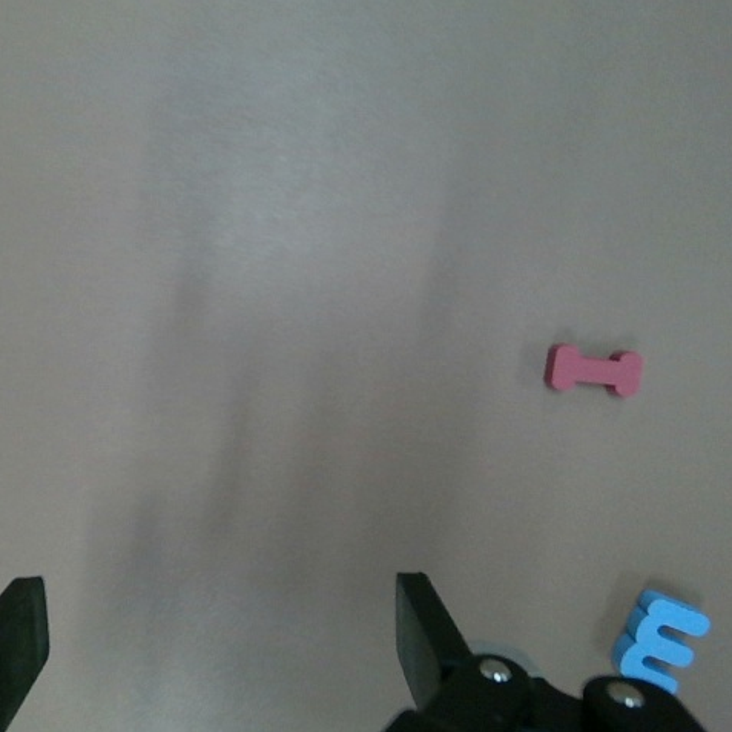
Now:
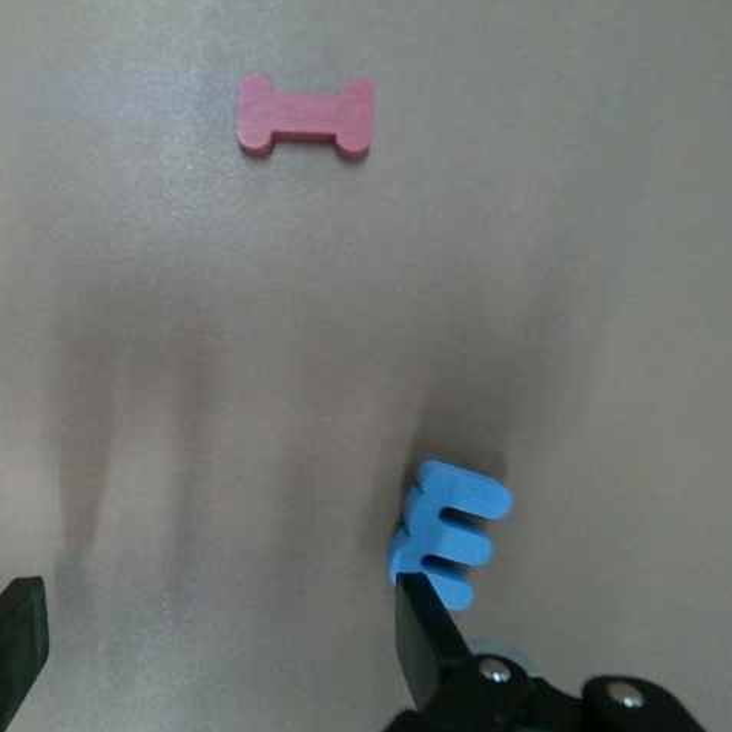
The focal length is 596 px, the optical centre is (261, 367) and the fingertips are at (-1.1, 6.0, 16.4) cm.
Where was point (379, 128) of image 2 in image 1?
[642, 383]
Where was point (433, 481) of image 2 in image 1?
[654, 606]
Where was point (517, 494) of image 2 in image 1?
[718, 623]
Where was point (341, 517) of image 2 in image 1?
[581, 622]
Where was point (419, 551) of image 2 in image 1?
[641, 653]
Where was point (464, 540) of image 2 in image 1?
[673, 649]
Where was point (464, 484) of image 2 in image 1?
[675, 610]
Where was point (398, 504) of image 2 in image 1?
[626, 618]
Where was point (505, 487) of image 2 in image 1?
[705, 615]
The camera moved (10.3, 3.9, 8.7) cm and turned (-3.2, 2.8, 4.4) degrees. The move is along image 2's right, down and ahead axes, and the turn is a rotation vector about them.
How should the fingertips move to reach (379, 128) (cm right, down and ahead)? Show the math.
Match in image 1: (642, 383)
Lens distortion: small
Corrected for the turn = (642, 383) rotated by (3.2, -2.8, -4.4) degrees = (602, 322)
Disparity in x = 602 - 379 = 223 px
Pixels from centre = 602 - 261 = 341 px
Depth = (focal length · move right - pixels from centre · move ahead) / disparity = (596 · 10.3 - 341 · 8.7) / 223 = (6138.8 - 2966.7) / 223 = 3172.1 / 223 = 14.2 cm
Right of the camera = (x - centre x) · depth / focal length = (379 - 261) · 14.2 / 596 = 2.8 cm
Down from the camera = (y - centre y) · depth / focal length = (128 - 367) · 14.2 / 596 = -5.7 cm
Offset = (right, down, depth) - fingertips = (2.8, -5.7, 14.2) - (-1.1, 6.0, 16.4) = (3.9, -11.7, -2.2) cm
Is that point where the fingertips would close? no
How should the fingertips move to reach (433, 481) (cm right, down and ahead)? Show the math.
Match in image 1: (654, 606)
Lens distortion: small
Corrected for the turn = (654, 606) rotated by (3.2, -2.8, -4.4) degrees = (622, 534)
Disparity in x = 622 - 433 = 189 px
Pixels from centre = 622 - 261 = 361 px
Depth = (focal length · move right - pixels from centre · move ahead) / disparity = (596 · 10.3 - 361 · 8.7) / 189 = (6138.8 - 3140.7) / 189 = 2998.1 / 189 = 15.9 cm
Right of the camera = (x - centre x) · depth / focal length = (433 - 261) · 15.9 / 596 = 4.6 cm
Down from the camera = (y - centre y) · depth / focal length = (481 - 367) · 15.9 / 596 = 3.0 cm
Offset = (right, down, depth) - fingertips = (4.6, 3.0, 15.9) - (-1.1, 6.0, 16.4) = (5.7, -3.0, -0.5) cm
Is that point where the fingertips would close? no
